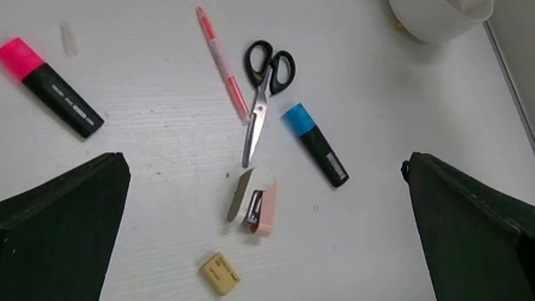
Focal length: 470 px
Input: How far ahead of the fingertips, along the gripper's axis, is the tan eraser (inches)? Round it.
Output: Estimated 3 inches.
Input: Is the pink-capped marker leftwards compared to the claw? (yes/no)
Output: Yes.
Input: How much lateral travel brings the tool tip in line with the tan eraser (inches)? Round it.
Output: Just about 2 inches to the left.
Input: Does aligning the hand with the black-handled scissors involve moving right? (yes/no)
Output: No.
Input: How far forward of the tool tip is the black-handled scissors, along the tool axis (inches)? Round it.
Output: 11 inches along the approach axis.
